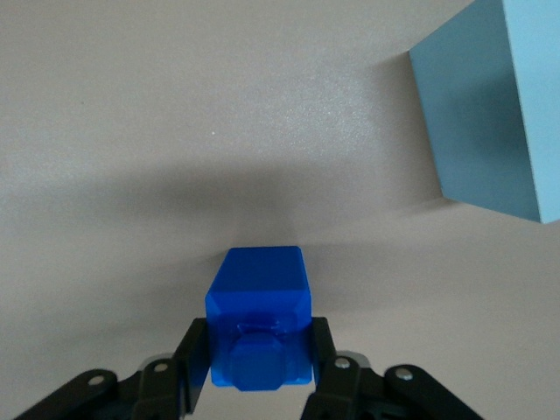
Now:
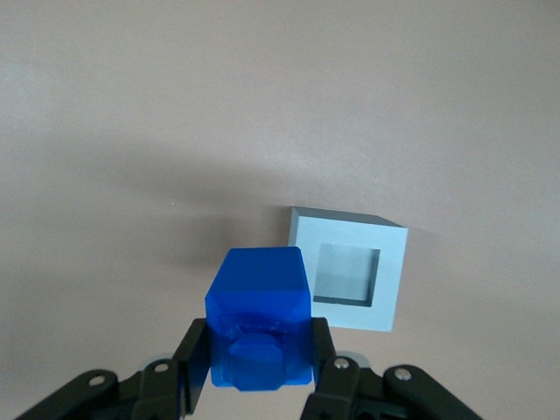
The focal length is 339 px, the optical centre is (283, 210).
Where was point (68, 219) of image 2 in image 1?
[65, 233]
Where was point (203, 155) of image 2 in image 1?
[225, 33]
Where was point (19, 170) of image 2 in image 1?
out of view
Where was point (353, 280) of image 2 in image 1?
out of view
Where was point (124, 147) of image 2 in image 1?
[94, 78]
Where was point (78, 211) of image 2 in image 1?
[73, 215]
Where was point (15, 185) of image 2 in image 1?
out of view
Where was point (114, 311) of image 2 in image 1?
hidden
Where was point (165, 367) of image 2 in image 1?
on the gripper
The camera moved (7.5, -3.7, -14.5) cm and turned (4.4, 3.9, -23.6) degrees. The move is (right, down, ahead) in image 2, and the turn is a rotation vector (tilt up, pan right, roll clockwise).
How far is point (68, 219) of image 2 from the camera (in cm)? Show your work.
Same point in image 1: (65, 233)
Lens distortion: small
With the camera's turn undone = (65, 233) rotated by (-4.4, -3.9, 23.6) degrees = (36, 162)
Disparity in y = 162 − 219 = -57 px
Pixels from centre = 162 − 210 = -48 px
Depth = (focal length × move down − pixels from centre × move ahead) ÷ disparity = (339 × (-3.7) − (-48) × (-14.5)) ÷ (-57) = (-1254.3 − 696) ÷ (-57) = -1950.3 ÷ (-57) = 34.2 cm
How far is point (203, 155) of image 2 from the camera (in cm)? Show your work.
Same point in image 1: (225, 33)
Lens distortion: small
With the camera's turn undone = (225, 33) rotated by (-4.4, -3.9, 23.6) degrees = (273, 51)
Disparity in y = 51 − 155 = -104 px
Pixels from centre = 51 − 210 = -159 px
Depth = (focal length × move down − pixels from centre × move ahead) ÷ disparity = (339 × (-3.7) − (-159) × (-14.5)) ÷ (-104) = (-1254.3 − 2305.5) ÷ (-104) = -3559.8 ÷ (-104) = 34.2 cm
